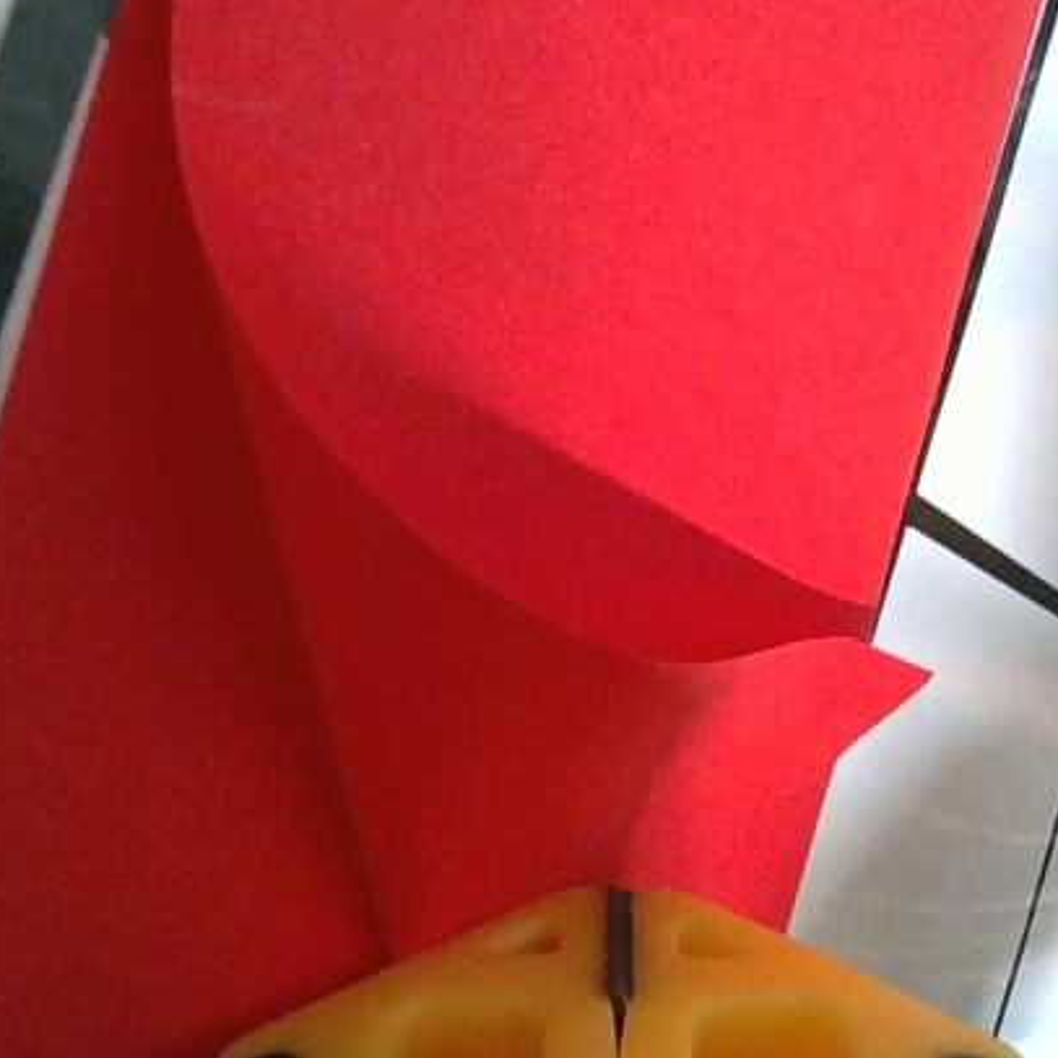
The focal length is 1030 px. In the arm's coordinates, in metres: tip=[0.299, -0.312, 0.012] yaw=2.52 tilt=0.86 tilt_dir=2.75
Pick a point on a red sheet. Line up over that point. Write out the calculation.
Red sheet: pixel (136, 859)
Where the gripper would land: (593, 925)
Error right in the picture ~ -0.039 m
Error up in the picture ~ 0.026 m
Picture right, in the arm's axes = (cos(yaw), sin(yaw)) = (cos(2.52), sin(2.52)) = (-0.813, 0.582)
Picture up, in the arm's axes = (-sin(yaw), cos(yaw)) = (-0.582, -0.813)
Move = error right * picture right + error up * picture up = -0.039 * (-0.813, 0.582) + 0.026 * (-0.582, -0.813) = (0.017, -0.044) m
Target = tip + move = (0.299, -0.312) + (0.017, -0.044) = (0.316, -0.356) m
Length of the move = sqrt(0.017**2 + (-0.044)**2) = 0.047 m
Already lined up (within 0.02 m)? 0.047 >= 0.02, so no
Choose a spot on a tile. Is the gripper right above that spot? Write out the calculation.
Tile: pixel (939, 807)
Where the gripper would land: (593, 925)
Error right in the picture ~ 0.074 m
Error up in the picture ~ -0.018 m (measured in the arm's xy plane; from this camera angle, the point appears above the landing spot)
Picture right, in the arm's axes = (cos(yaw), sin(yaw)) = (cos(2.52), sin(2.52)) = (-0.813, 0.582)
Picture up, in the arm's axes = (-sin(yaw), cos(yaw)) = (-0.582, -0.813)
Move = error right * picture right + error up * picture up = 0.074 * (-0.813, 0.582) + (-0.018) * (-0.582, -0.813) = (-0.050, 0.058) m
Target = tip + move = (0.299, -0.312) + (-0.050, 0.058) = (0.249, -0.254) m
Length of the move = sqrt((-0.050)**2 + 0.058**2) = 0.077 m
Lined up (within 0.02 m)? 0.077 >= 0.02, so no
